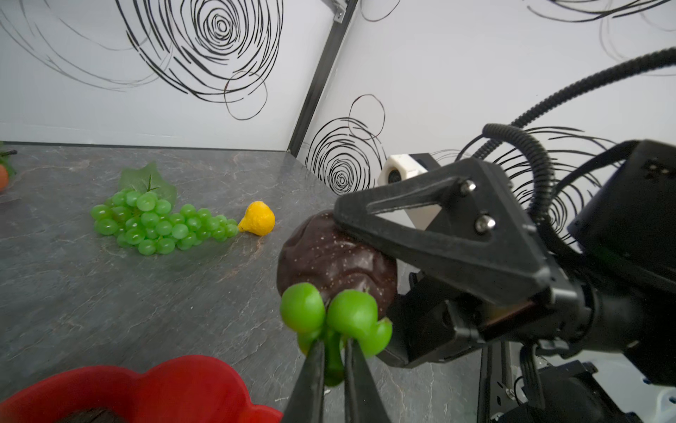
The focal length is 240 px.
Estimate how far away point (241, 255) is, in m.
0.375
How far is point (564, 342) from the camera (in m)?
0.138
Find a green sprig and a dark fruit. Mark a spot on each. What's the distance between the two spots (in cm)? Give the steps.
Green sprig: at (351, 314), depth ~ 8.8 cm
Dark fruit: at (329, 256), depth ~ 10.1 cm
Gap in the image plane ~ 2.0 cm
Depth gap = 10.1 - 8.8 = 1.3 cm
Straight-line distance = sqrt(gap in the image plane**2 + depth gap**2) = sqrt(2.0**2 + 1.3**2) = 2.4 cm
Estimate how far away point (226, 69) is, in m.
0.537
